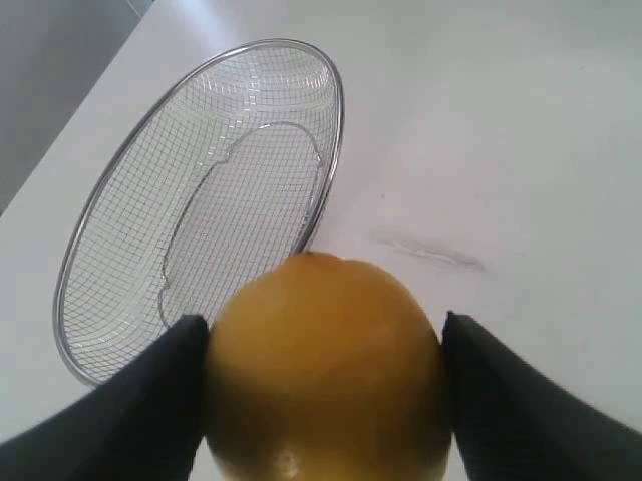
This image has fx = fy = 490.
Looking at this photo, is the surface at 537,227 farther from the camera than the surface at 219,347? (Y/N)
Y

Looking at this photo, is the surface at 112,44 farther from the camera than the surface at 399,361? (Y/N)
Y

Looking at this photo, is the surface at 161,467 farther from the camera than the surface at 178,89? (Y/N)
N

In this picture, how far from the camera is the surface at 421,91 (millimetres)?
428 millimeters

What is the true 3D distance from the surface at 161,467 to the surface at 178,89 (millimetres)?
392 millimeters

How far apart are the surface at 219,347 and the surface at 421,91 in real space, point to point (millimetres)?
368 millimeters

